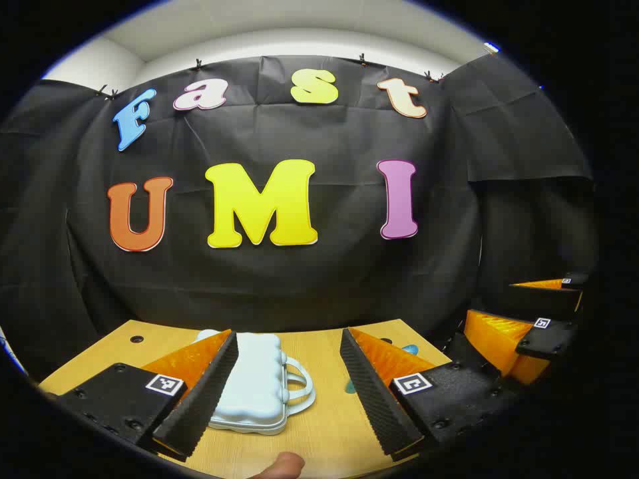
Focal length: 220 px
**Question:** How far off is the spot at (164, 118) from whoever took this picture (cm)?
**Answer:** 52 cm.

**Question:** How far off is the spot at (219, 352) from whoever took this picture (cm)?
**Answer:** 9 cm.

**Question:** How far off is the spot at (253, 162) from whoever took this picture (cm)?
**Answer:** 58 cm.

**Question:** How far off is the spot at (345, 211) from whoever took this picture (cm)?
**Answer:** 62 cm.

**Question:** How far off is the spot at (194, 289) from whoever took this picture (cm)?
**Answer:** 56 cm.

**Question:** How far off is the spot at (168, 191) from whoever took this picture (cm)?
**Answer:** 53 cm.

